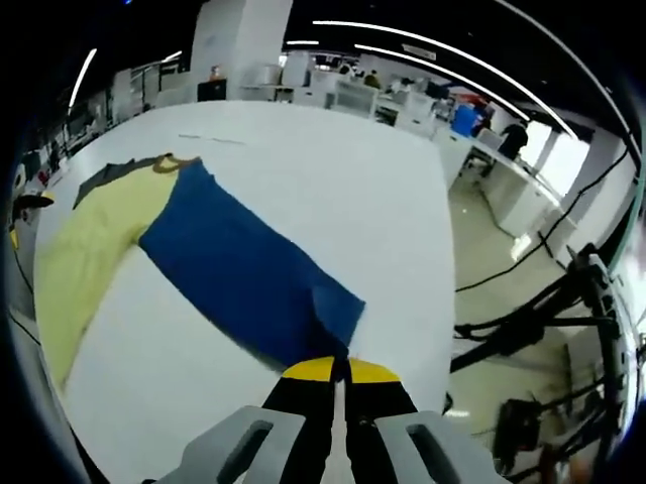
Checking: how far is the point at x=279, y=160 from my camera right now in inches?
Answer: I'd estimate 13.9 in.
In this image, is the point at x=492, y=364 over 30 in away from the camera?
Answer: yes
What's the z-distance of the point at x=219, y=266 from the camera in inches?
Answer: Close to 7.2 in.
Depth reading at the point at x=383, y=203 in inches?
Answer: 12.1 in.
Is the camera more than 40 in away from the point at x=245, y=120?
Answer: no
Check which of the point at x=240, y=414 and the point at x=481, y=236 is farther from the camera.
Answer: The farther one is the point at x=481, y=236.
